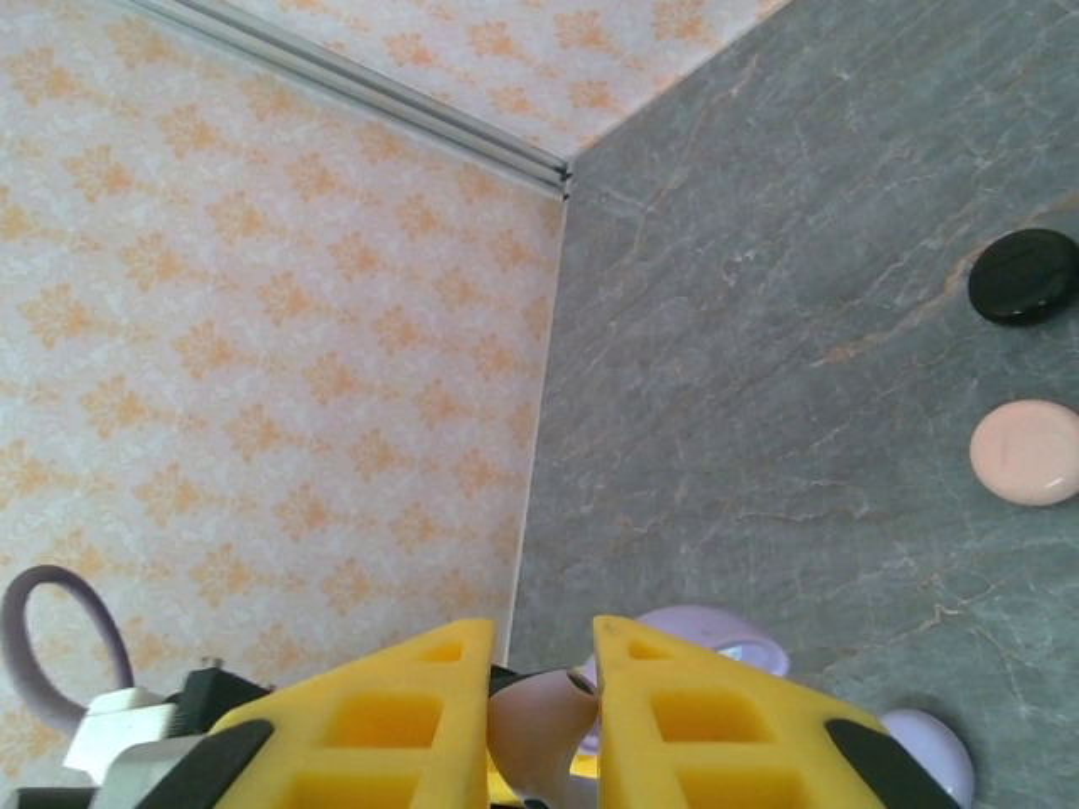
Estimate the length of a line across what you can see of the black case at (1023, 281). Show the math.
True size ≈ 4.8 cm
Edge pixels: (1023, 230), (1023, 326)
Apparent size = 326 − 230 = 96 px
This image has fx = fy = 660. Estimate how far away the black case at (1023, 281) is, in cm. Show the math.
Depth = focal length × true size / apparent size = 660 × 4.8 / 96 = 33.0 cm
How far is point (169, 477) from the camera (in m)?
0.625
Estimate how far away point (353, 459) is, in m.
0.717
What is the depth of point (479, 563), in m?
0.781
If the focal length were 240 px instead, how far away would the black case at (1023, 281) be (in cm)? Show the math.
Depth = focal length × true size / apparent size = 240 × 4.8 / 96 = 12.0 cm
